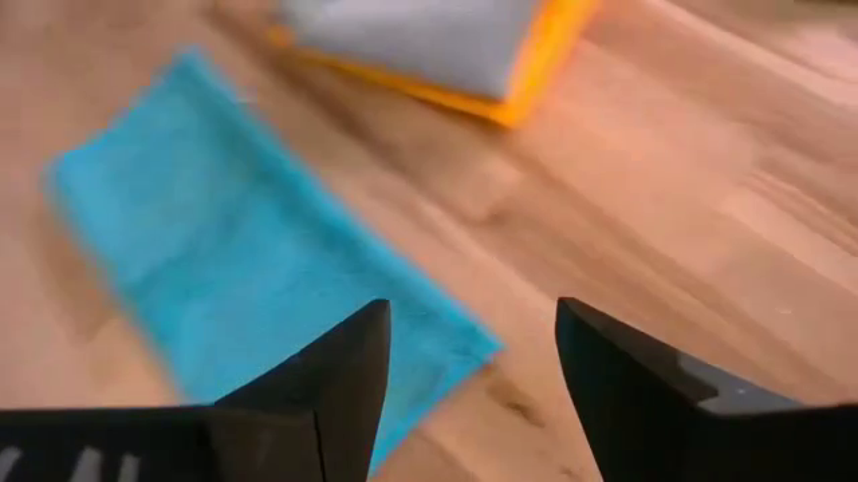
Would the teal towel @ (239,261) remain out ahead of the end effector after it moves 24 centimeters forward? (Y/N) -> N
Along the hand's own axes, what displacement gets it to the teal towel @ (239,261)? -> Left: 13.0 centimeters, then down: 4.7 centimeters, then forward: 14.6 centimeters
